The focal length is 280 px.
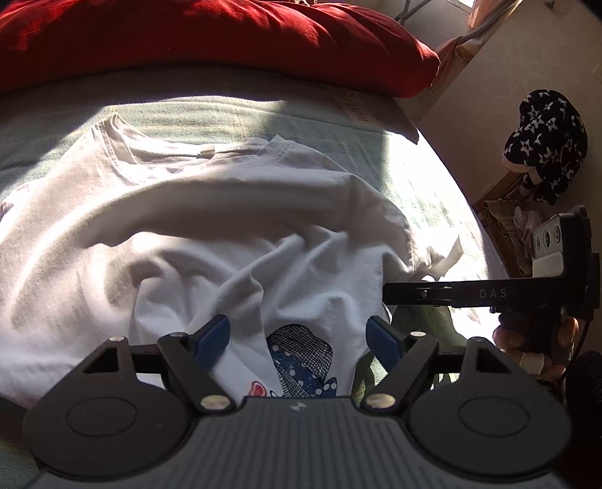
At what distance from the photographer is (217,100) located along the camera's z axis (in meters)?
0.31

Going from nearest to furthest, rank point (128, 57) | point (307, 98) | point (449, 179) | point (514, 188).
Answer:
point (128, 57), point (307, 98), point (449, 179), point (514, 188)

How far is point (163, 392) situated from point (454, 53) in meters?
1.95

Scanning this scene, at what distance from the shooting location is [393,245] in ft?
0.84

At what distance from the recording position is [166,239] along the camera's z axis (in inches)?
7.84

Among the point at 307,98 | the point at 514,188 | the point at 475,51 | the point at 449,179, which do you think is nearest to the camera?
the point at 307,98

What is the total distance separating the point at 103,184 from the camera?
0.648ft

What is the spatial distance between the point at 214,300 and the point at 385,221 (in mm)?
171

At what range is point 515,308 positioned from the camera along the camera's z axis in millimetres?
159

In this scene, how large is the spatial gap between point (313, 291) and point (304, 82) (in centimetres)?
39.9

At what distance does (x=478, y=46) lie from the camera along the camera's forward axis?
0.99 metres

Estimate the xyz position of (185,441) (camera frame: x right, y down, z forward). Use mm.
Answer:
(-23, 38, 45)

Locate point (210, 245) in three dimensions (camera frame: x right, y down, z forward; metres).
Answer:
(-0.068, -0.008, 0.211)

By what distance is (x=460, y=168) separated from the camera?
1304mm

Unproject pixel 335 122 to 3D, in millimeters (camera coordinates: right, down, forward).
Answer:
(60, -208, 403)

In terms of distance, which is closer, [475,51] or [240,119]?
[240,119]

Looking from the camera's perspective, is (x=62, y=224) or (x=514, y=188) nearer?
(x=62, y=224)

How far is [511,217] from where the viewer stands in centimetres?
82.2

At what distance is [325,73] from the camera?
44.3 cm

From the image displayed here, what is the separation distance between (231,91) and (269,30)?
13.0 centimetres

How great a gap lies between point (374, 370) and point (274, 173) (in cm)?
18.8

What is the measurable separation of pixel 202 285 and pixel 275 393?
91 millimetres

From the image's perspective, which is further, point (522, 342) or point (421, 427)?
point (522, 342)
